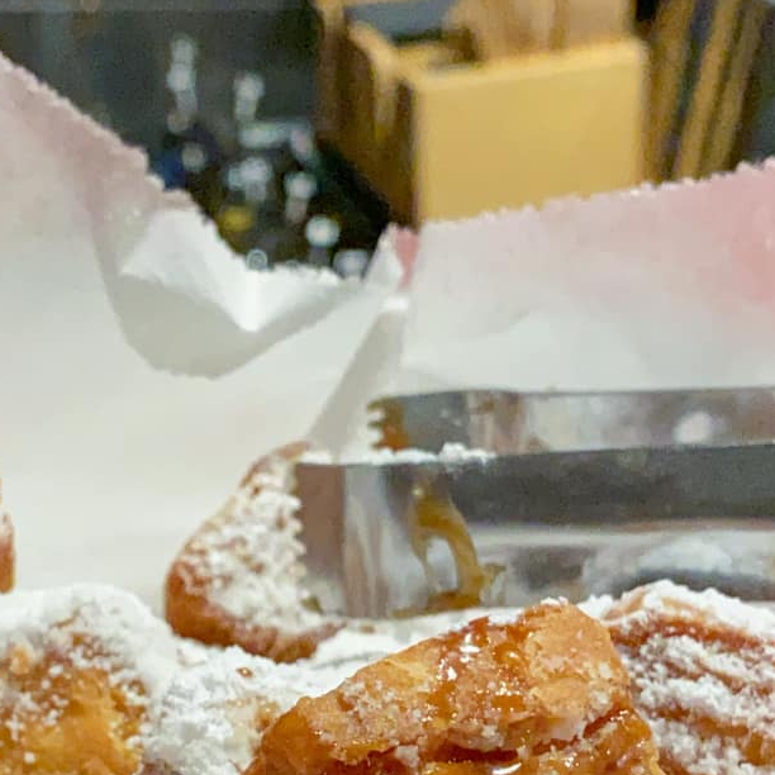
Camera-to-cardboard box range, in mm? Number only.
1213
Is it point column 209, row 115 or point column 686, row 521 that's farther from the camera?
point column 209, row 115
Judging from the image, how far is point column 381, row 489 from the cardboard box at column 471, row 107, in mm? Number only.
702
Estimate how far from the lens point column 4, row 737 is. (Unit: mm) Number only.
516
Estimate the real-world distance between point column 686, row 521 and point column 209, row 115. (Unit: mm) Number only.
1020
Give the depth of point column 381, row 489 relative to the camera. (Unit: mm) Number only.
556
